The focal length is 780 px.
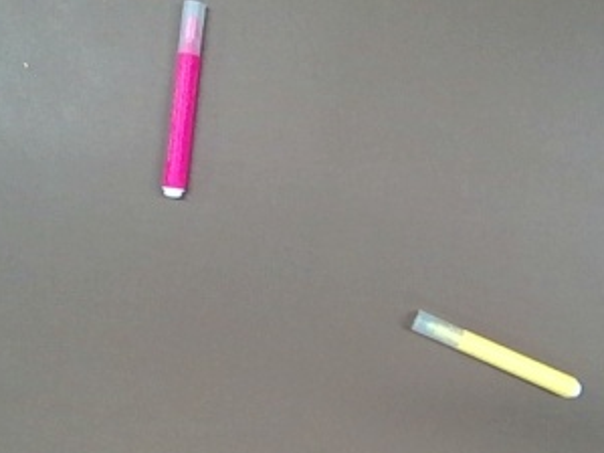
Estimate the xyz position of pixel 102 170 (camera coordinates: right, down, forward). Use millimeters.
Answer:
(-141, -38, 561)

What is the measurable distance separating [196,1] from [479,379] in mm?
338

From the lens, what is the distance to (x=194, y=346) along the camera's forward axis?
566 millimetres

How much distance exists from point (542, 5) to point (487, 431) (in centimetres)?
31.1

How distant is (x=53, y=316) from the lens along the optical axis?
0.563 meters

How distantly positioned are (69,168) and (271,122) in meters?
0.146

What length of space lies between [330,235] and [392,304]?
0.223 ft

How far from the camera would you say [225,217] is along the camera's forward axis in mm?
564

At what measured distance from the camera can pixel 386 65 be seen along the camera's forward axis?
1.843 feet

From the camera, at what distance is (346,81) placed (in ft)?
1.843

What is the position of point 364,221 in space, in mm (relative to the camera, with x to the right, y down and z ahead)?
(45, -3, 565)

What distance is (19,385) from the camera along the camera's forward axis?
56.4 cm

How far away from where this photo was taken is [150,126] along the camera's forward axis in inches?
22.07

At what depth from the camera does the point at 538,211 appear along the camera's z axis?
1.861 feet

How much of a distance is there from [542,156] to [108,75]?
31.3 cm

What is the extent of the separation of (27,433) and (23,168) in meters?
0.192

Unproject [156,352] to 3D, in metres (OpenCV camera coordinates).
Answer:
(-0.105, 0.092, 0.565)

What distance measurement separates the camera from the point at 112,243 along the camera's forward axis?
56.3cm
